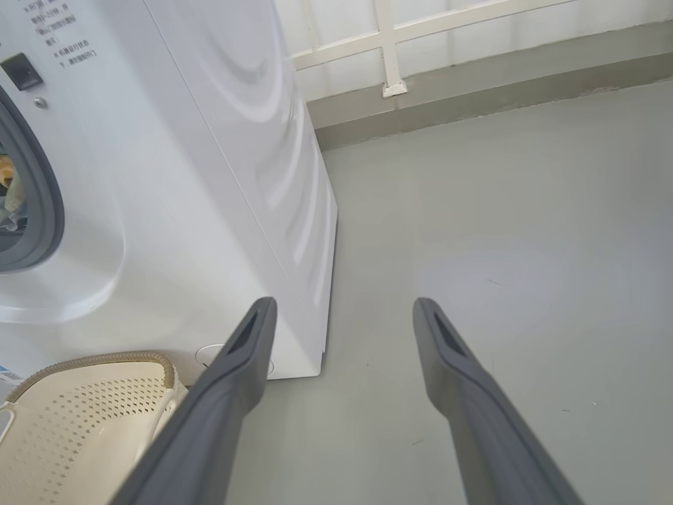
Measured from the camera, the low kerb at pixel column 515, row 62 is 90.7 centimeters away.
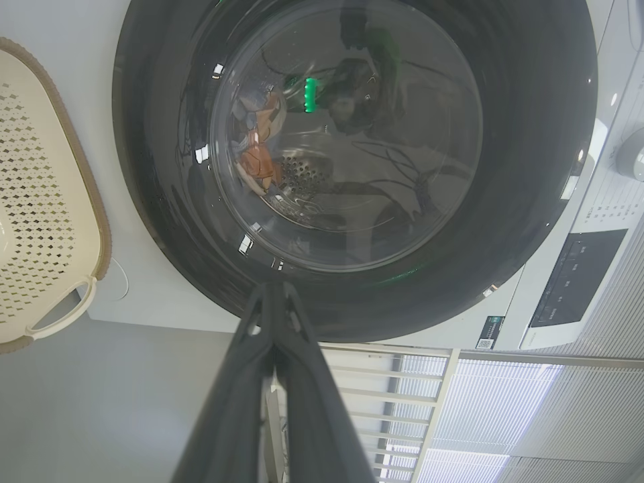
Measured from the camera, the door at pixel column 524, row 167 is 34.5 centimeters away.
